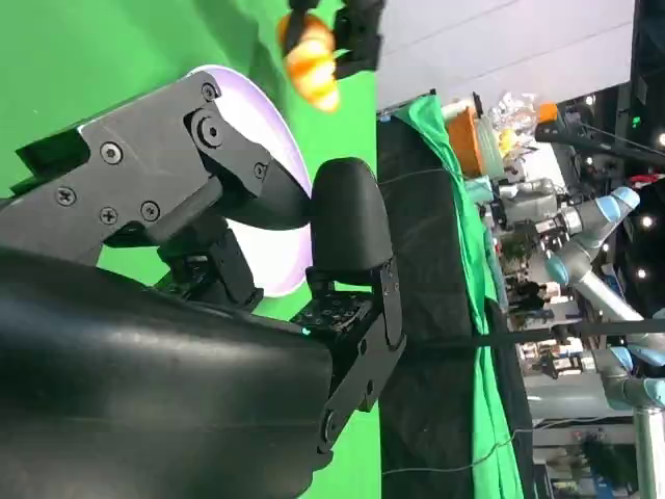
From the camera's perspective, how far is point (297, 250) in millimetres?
421

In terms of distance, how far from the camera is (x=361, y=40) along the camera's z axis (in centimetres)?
44.6

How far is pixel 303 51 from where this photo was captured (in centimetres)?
42.2

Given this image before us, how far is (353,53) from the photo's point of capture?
45.5 centimetres

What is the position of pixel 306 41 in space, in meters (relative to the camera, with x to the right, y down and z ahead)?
(-0.028, -0.218, 0.425)

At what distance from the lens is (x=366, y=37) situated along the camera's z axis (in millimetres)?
444

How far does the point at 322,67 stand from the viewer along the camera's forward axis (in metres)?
0.429

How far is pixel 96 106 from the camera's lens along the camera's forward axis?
282 millimetres

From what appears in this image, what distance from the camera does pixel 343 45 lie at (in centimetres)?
45.7

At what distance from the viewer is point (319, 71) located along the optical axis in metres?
0.427

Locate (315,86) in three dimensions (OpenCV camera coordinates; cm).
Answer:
(-1.9, -17.1, 43.0)
